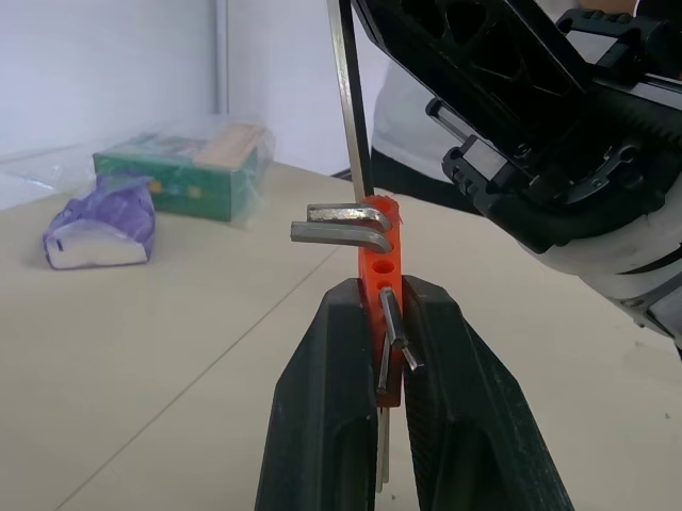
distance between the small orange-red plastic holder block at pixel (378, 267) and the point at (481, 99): 4 cm
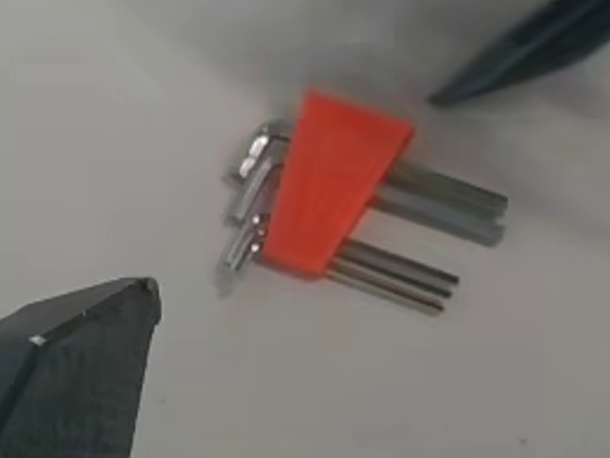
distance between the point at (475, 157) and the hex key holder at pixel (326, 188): 4 cm
